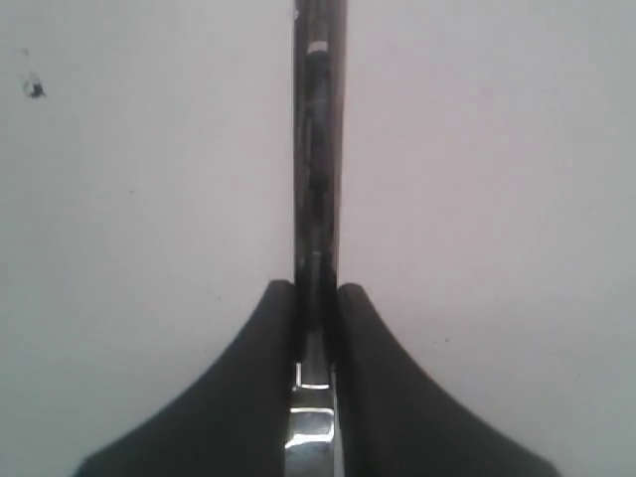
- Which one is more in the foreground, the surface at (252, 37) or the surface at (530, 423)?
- The surface at (252, 37).
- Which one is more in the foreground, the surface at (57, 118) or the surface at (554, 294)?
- The surface at (57, 118).
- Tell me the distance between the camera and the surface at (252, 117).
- 0.153 m.
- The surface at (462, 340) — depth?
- 0.170 m.
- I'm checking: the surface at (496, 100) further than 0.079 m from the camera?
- Yes.
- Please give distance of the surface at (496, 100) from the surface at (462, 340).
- 0.081 m.
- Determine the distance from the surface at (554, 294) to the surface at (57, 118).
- 0.171 m.
